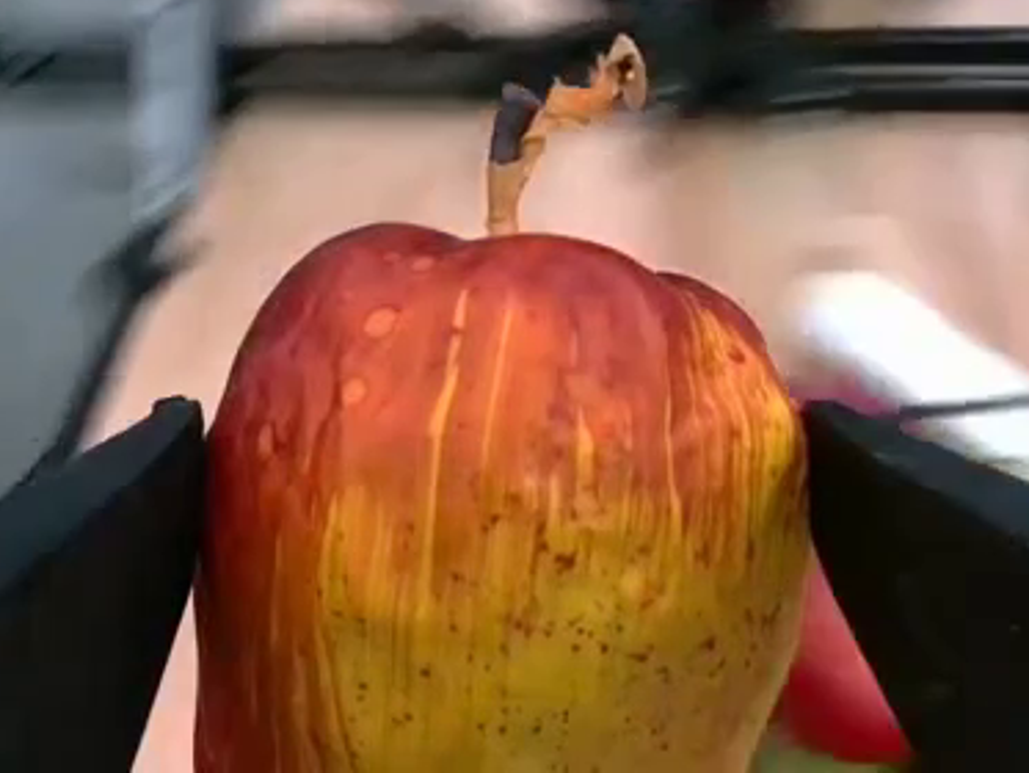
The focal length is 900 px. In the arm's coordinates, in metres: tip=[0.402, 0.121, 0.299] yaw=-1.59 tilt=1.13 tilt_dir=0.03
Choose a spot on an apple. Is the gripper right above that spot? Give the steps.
Apple: pixel (503, 512)
Going straight down, the gripper lands at: (517, 432)
Gap right in the picture ≈ -0.003 m
Gap up in the picture ≈ -0.021 m
Picture right, in the arm's axes = (cos(yaw), sin(yaw)) = (cos(-1.59), sin(-1.59)) = (-0.019, -1.000)
Picture up, in the arm's axes = (-sin(yaw), cos(yaw)) = (1.000, -0.019)
Move = gap right * picture right + gap up * picture up = -0.003 * (-0.019, -1.000) + (-0.021) * (1.000, -0.019) = (-0.021, 0.003) m
Target = tip + move = (0.402, 0.121) + (-0.021, 0.003) = (0.381, 0.124) m
Distance to move = sqrt((-0.021)^2 + 0.003^2) = 0.021 m
Lined up (within 0.02 m)? 0.021 >= 0.02, so no
